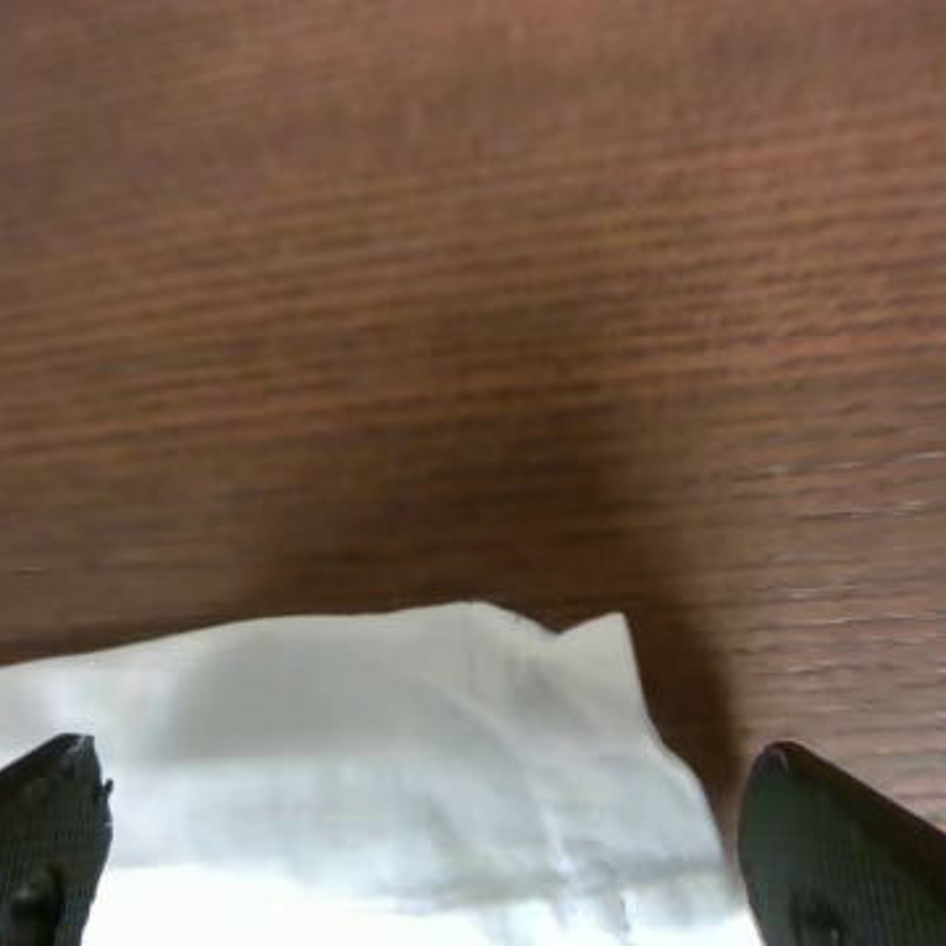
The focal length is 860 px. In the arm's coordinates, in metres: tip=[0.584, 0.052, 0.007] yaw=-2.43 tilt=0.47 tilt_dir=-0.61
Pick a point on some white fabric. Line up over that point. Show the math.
White fabric: at (398, 776)
Going straight down, the gripper lands at: (438, 740)
Offset right in the image ≈ -0.005 m
Offset up in the image ≈ -0.005 m
Image right, in the arm's axes = (cos(yaw), sin(yaw)) = (cos(-2.43), sin(-2.43)) = (-0.757, -0.653)
Image up, in the arm's axes = (-sin(yaw), cos(yaw)) = (0.653, -0.757)
Move = offset right × image right + offset up × image up = -0.005 × (-0.757, -0.653) + (-0.005) × (0.653, -0.757) = (0.001, 0.007) m
Goal = tip + move = (0.584, 0.052) + (0.001, 0.007) = (0.585, 0.059) m
Length of the move = √(0.001² + 0.007²) = 0.007 m
Lined up before the move (within 0.02 m)? 0.007 < 0.02, so yes
